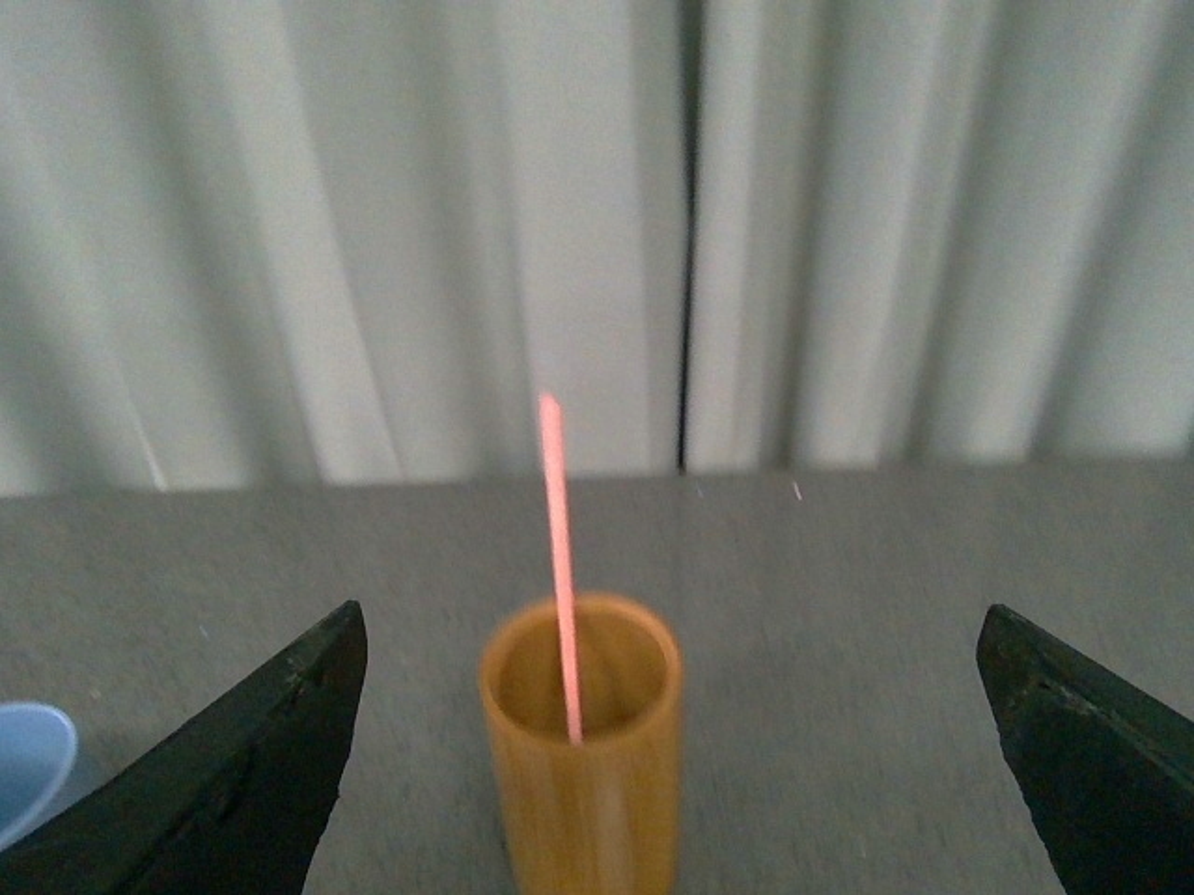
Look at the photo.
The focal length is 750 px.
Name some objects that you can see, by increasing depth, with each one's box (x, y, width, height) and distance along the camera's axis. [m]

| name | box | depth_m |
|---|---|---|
| orange cup | [479, 593, 204, 302] | 0.275 |
| pink straw | [539, 392, 43, 352] | 0.308 |
| blue cup | [0, 703, 101, 147] | 0.313 |
| gray curtain | [0, 0, 1194, 494] | 0.571 |

